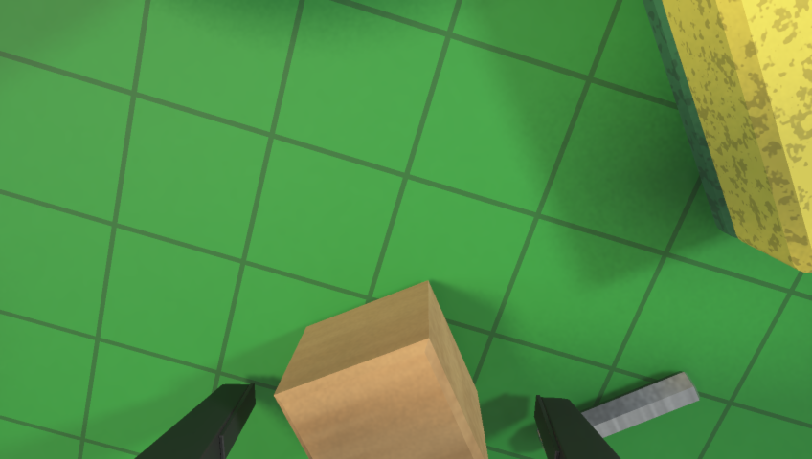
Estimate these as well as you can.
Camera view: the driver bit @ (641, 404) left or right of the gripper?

right

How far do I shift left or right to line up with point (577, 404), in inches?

1.6 inches right

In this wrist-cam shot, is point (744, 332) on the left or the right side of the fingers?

right

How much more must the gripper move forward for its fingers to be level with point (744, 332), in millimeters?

5 millimeters

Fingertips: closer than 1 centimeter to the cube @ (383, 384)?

no

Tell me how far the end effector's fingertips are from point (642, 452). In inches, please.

2.3 inches

